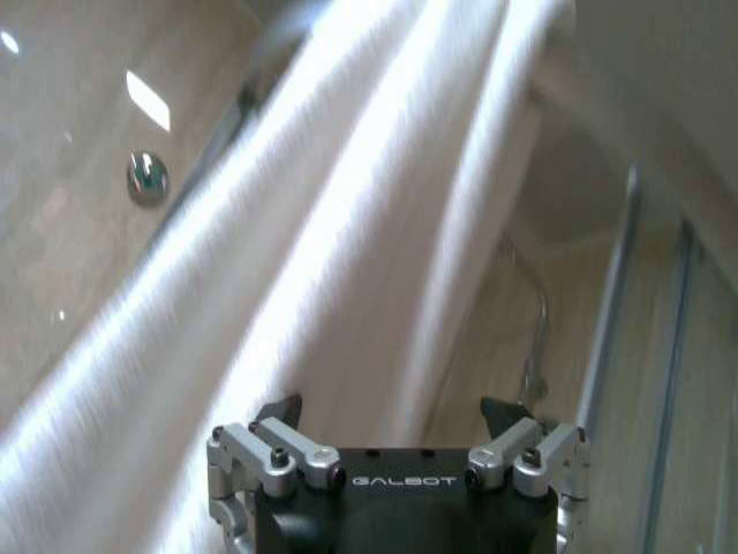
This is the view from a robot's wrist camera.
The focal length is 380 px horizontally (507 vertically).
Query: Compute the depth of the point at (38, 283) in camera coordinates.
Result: The camera is 77.7 centimeters from the point at (38, 283).
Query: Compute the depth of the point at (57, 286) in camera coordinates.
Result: The camera is 78.9 centimeters from the point at (57, 286).
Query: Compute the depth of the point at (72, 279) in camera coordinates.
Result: The camera is 80.3 centimeters from the point at (72, 279).
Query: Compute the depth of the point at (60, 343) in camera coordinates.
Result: The camera is 78.1 centimeters from the point at (60, 343).
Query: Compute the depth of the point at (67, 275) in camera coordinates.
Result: The camera is 80.0 centimeters from the point at (67, 275).
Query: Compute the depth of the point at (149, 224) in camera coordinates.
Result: The camera is 90.2 centimeters from the point at (149, 224).
